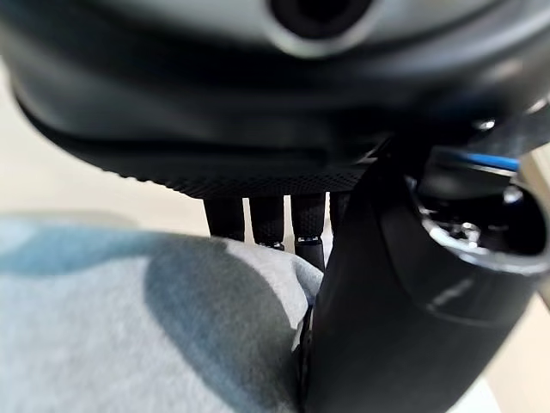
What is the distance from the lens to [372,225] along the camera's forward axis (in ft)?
0.190

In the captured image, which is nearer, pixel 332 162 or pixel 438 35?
pixel 438 35

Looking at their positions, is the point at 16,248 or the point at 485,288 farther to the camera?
the point at 16,248

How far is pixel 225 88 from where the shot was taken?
0.162 feet

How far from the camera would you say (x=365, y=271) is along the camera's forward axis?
0.060 m

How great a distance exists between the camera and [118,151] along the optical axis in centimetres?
6.2

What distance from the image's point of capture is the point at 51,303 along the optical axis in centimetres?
11.0

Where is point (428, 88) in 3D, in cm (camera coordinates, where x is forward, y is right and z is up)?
(4.9, 2.7, 2.4)

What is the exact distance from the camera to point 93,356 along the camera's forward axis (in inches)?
3.94

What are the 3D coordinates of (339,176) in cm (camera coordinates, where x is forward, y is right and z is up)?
(7.9, 1.6, 1.2)

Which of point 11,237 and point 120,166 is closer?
point 120,166

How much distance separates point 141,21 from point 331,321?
7.7 centimetres

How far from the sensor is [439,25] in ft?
0.139

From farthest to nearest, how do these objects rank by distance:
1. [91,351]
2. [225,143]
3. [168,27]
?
1. [91,351]
2. [225,143]
3. [168,27]

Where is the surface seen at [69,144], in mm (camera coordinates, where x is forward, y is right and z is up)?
(60, -50, 17)

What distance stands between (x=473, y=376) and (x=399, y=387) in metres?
0.018

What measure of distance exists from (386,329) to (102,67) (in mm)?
77

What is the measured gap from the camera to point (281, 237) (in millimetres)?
147

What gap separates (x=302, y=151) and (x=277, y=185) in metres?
0.020

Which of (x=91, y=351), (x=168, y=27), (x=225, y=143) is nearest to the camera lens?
(x=168, y=27)

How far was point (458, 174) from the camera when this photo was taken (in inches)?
2.05

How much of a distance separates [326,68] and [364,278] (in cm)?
4.5
